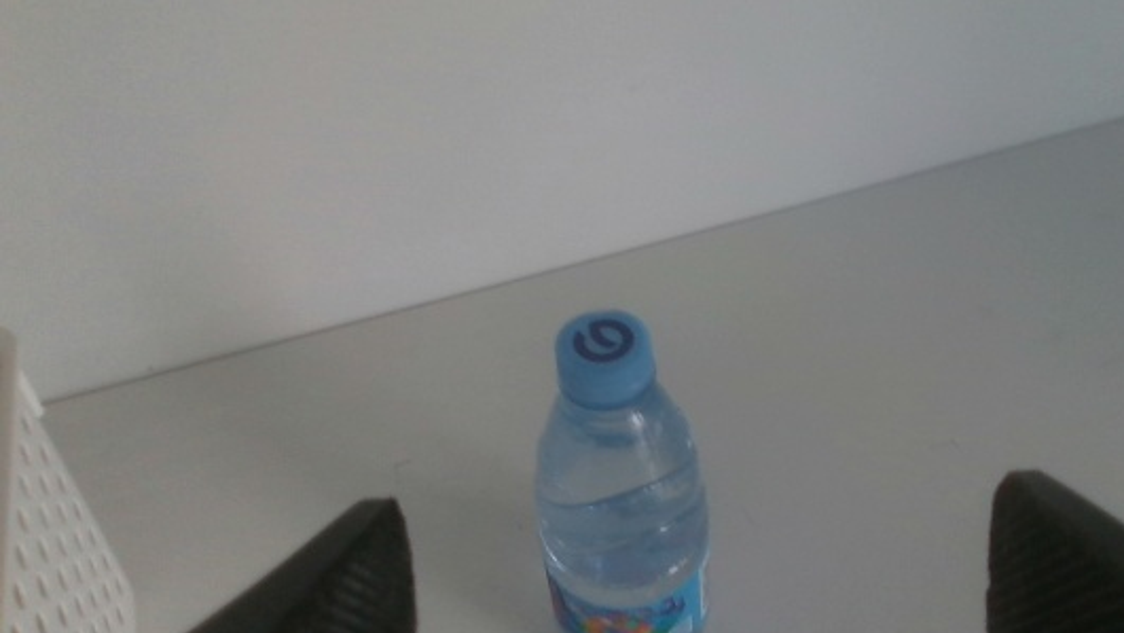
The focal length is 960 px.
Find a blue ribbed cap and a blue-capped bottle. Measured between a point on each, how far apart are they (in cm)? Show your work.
Blue ribbed cap: pixel (604, 352), depth ~ 29.9 cm
Blue-capped bottle: pixel (623, 521), depth ~ 32.7 cm
Offset across the image ~ 5.9 cm
Depth offset = 32.7 - 29.9 = 2.8 cm
Straight-line distance = sqrt(offset across the image**2 + depth offset**2) = sqrt(5.9**2 + 2.8**2) = 6.5 cm
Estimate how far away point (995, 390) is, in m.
0.505
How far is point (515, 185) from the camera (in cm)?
54.7
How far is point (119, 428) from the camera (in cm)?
49.9
